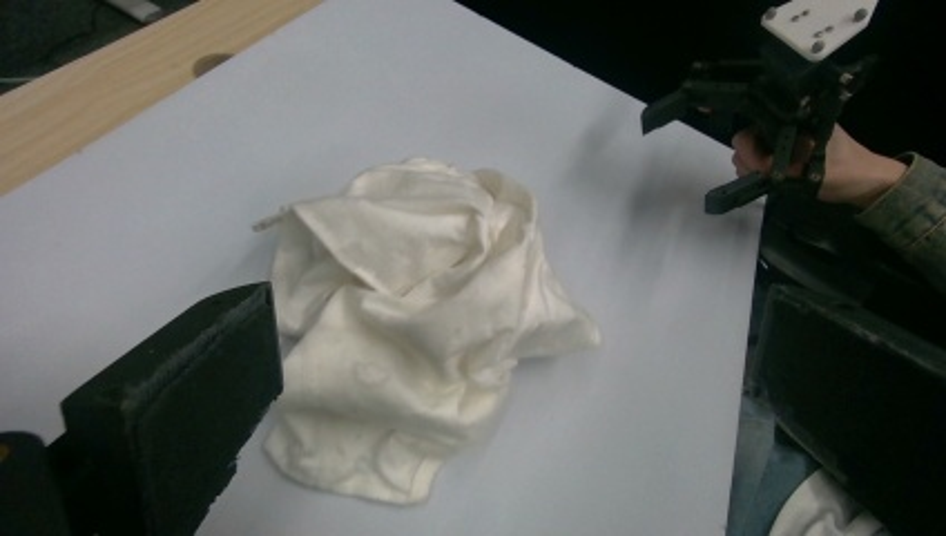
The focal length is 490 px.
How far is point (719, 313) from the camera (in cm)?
41.1
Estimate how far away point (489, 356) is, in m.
0.256
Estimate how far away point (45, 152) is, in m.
0.348
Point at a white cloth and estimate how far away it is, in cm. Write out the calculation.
Location: (422, 298)
Edges: (336, 196), (459, 447)
Size in the image = sqrt((459 - 336)^2 + (447 - 196)^2) = 280 px
Actual size ≈ 15.5 cm
Depth = focal length * actual size / size in the image = 490 * 15.5 / 280 = 27.1 cm
